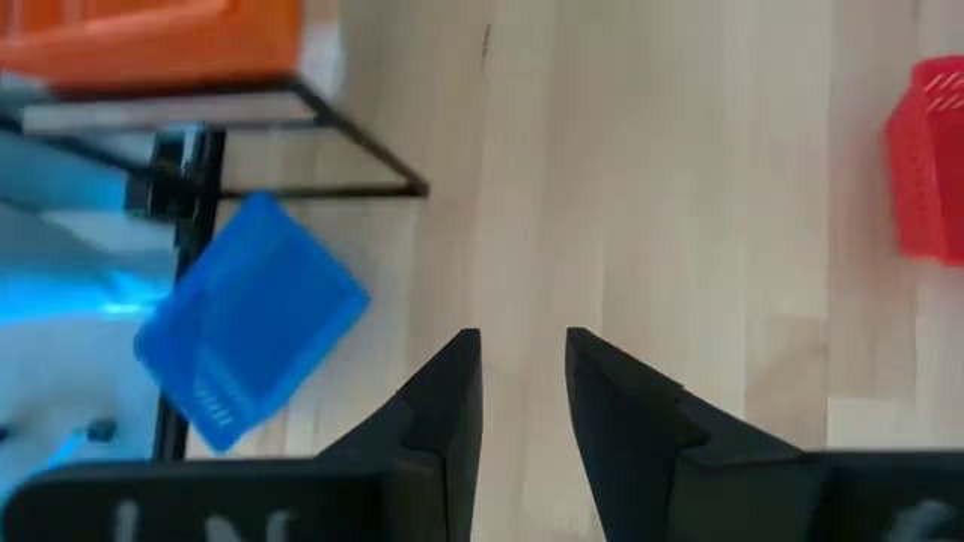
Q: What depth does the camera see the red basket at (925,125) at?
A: 267 millimeters
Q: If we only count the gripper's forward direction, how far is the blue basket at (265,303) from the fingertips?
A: 217 millimeters
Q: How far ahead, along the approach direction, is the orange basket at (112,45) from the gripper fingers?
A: 126 millimeters
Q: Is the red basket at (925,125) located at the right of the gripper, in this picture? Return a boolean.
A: true
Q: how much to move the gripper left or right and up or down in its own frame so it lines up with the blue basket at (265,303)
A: 165 millimeters left and 89 millimeters down
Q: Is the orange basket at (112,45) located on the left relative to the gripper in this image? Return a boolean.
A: true
